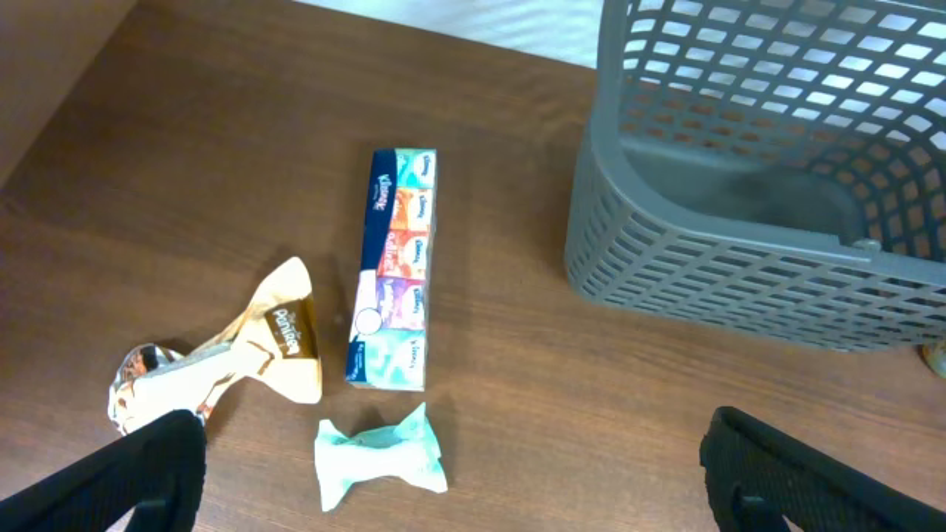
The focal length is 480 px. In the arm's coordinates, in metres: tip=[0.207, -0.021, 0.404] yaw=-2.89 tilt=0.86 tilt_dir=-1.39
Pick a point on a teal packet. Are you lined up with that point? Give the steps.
Teal packet: at (392, 451)
Going straight down, the gripper lands at: (438, 462)
Gap right in the picture ~ -0.042 m
Gap up in the picture ~ 0.008 m
Picture right, in the arm's axes = (cos(yaw), sin(yaw)) = (cos(-2.89), sin(-2.89)) = (-0.969, -0.249)
Picture up, in the arm's axes = (-sin(yaw), cos(yaw)) = (0.249, -0.969)
Move = gap right * picture right + gap up * picture up = -0.042 * (-0.969, -0.249) + 0.008 * (0.249, -0.969) = (0.043, 0.003) m
Goal = tip + move = (0.207, -0.021) + (0.043, 0.003) = (0.250, -0.018) m
Distance to move = sqrt(0.043**2 + 0.003**2) = 0.043 m
Lined up (within 0.02 m)? 0.043 >= 0.02, so no
